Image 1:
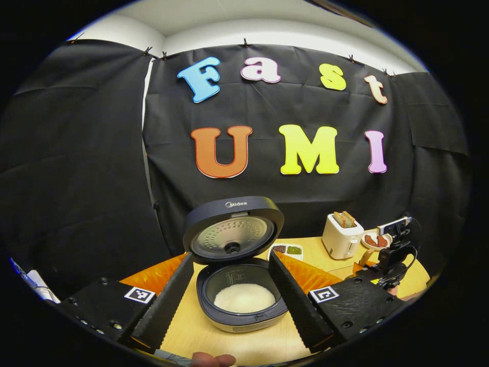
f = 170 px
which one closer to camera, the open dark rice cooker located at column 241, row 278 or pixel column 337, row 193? The closer one is the open dark rice cooker located at column 241, row 278.
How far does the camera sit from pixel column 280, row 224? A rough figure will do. Approximately 0.33 m.
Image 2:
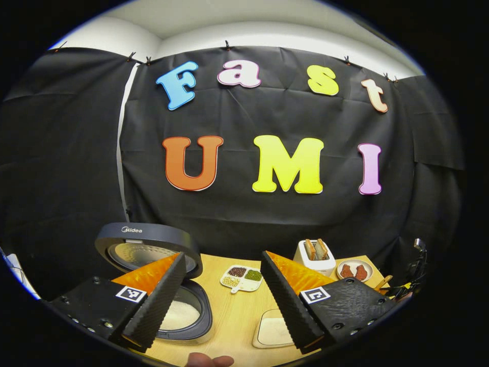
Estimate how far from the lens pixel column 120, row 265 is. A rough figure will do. Depth: 0.24 m.
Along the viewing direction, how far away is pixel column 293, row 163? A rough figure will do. 0.71 m or so.
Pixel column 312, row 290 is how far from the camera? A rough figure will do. The camera is 0.07 m from pixel column 312, row 290.
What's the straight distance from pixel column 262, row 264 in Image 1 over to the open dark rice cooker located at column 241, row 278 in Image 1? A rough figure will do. Around 0.08 m.
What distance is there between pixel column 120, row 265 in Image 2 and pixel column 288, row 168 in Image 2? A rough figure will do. They're about 0.73 m apart.
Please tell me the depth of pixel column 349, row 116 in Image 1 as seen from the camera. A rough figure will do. About 0.73 m from the camera.
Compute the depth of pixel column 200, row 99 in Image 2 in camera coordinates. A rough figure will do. That's 0.71 m.
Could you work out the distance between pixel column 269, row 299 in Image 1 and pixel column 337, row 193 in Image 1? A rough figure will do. I get 0.71 m.
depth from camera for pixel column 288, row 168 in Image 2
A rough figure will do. Approximately 0.72 m.
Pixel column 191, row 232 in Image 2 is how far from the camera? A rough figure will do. Roughly 0.76 m from the viewpoint.
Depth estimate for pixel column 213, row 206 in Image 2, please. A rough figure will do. The camera is 0.75 m from pixel column 213, row 206 in Image 2.
